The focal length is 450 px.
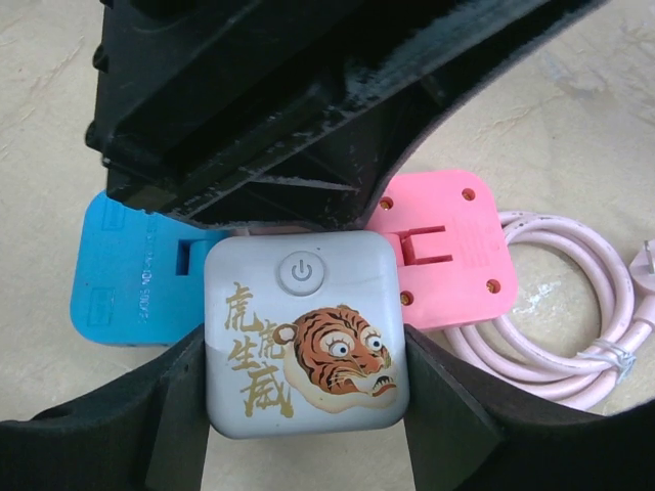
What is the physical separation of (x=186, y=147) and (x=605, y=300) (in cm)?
22.4

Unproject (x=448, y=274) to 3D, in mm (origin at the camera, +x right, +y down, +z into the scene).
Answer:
(47, 11, 173)

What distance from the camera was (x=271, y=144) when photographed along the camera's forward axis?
0.080 meters

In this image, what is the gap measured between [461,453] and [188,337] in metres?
0.078

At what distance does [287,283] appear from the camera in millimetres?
122

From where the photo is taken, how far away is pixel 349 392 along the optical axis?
117 mm

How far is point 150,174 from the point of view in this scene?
0.259 feet

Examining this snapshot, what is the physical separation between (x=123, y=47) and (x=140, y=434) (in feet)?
0.230

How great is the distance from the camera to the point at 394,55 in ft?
0.230

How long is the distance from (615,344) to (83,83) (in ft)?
0.981

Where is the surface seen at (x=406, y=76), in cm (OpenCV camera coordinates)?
(1.2, -2.6, 7.0)

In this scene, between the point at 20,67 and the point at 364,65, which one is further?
the point at 20,67

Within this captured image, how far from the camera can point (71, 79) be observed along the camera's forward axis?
0.774ft

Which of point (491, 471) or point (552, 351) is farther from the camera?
point (552, 351)

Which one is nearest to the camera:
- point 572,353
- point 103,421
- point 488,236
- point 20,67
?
point 103,421

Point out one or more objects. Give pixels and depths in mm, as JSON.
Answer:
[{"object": "blue block", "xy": [132, 271], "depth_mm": 164}]

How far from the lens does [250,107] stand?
0.077 meters

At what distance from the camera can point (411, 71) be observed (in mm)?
69
